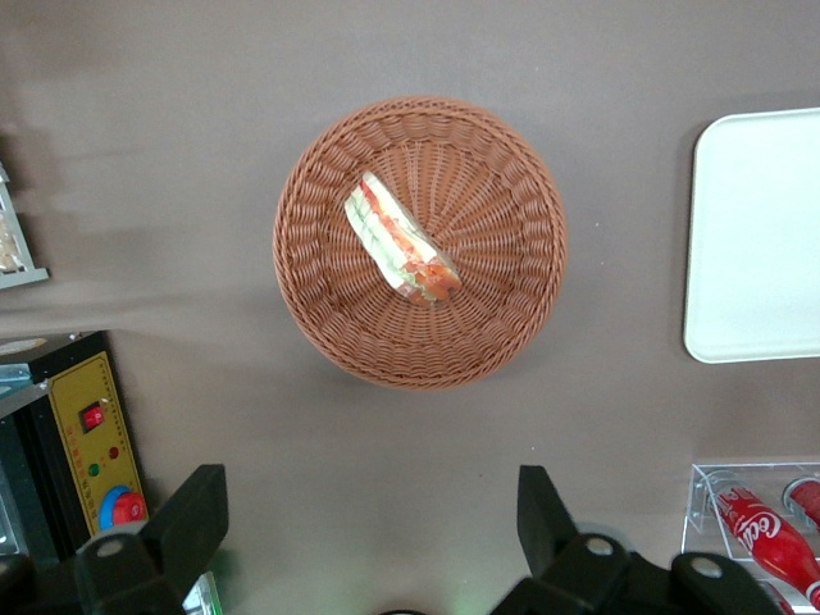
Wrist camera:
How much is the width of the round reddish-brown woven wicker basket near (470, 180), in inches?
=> Approximately 11.5 inches.
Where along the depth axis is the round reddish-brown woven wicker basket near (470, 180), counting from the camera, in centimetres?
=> Approximately 51.9 centimetres.
